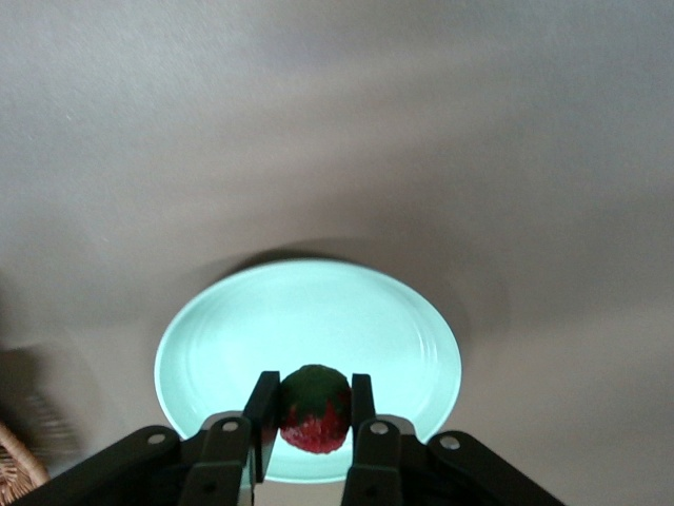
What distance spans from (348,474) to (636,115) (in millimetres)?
235

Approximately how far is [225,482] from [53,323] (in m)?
0.237

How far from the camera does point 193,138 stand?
0.210m

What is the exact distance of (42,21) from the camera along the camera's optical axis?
18.2 centimetres

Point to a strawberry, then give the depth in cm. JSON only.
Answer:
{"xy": [313, 413], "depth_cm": 14.8}

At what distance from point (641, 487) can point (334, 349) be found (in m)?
0.347

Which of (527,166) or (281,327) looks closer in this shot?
(527,166)

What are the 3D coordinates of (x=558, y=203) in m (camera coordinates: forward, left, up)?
(0.238, -0.128, 0.031)

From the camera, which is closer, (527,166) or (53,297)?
(527,166)

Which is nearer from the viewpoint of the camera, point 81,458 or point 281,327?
point 281,327

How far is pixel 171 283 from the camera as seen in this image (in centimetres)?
25.1

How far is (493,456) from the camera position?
10.4 centimetres

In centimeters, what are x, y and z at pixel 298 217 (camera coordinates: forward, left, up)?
(23.4, 2.4, 2.3)

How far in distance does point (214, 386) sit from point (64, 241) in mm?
131

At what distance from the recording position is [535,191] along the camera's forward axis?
0.766ft

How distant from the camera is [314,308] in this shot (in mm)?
259

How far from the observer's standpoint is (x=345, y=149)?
0.216 metres

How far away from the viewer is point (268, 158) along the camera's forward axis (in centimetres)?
21.7

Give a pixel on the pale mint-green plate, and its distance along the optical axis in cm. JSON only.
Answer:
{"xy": [304, 316], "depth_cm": 26.3}
